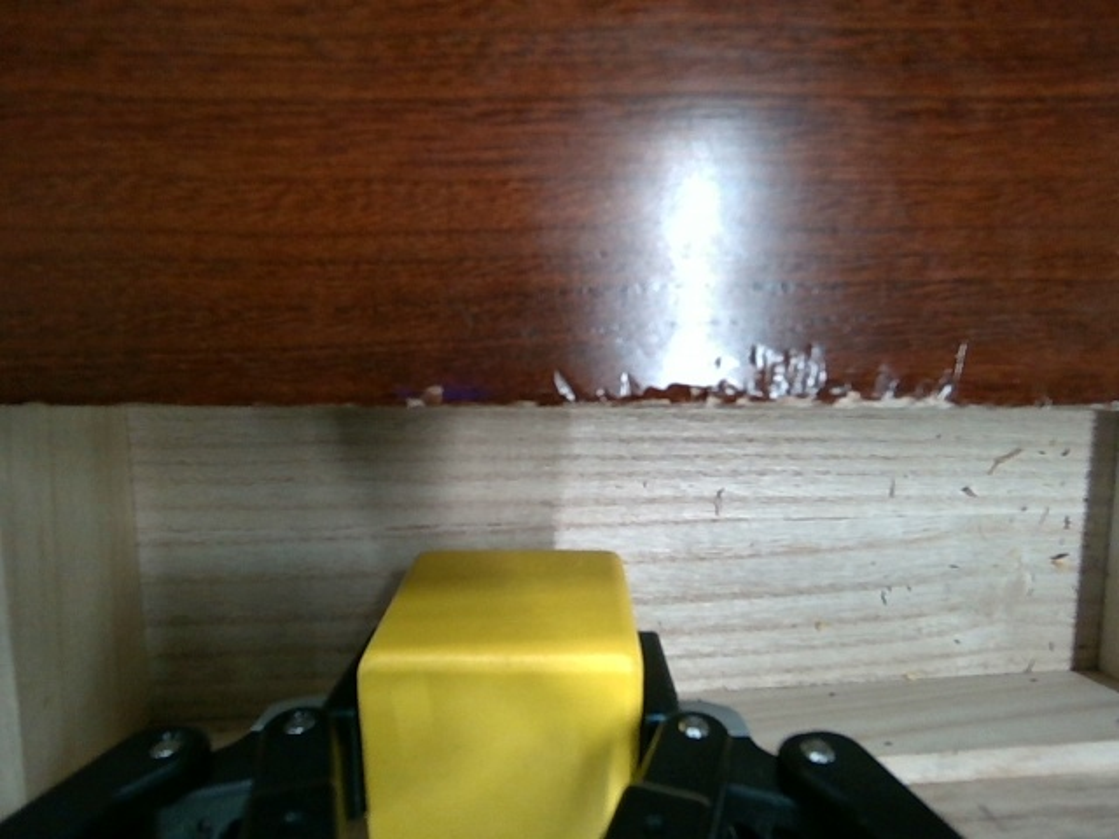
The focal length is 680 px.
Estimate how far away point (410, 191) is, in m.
0.107
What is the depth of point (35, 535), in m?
0.152
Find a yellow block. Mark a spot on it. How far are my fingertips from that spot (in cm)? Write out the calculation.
Where the fingertips would meet: at (519, 668), depth ~ 16.4 cm
Yellow block: at (499, 677), depth ~ 11.6 cm
Forward = object depth - fingertip depth = 11.6 - 16.4 = -4.8 cm
Right of the fingertips ~ 0.0 cm
Down from the fingertips ~ -1.6 cm
Total distance = sqrt(forward**2 + right**2 + down**2) = sqrt((-4.8)**2 + 0.0**2 + (-1.6)**2) = 5.1 cm
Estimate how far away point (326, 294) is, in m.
0.107
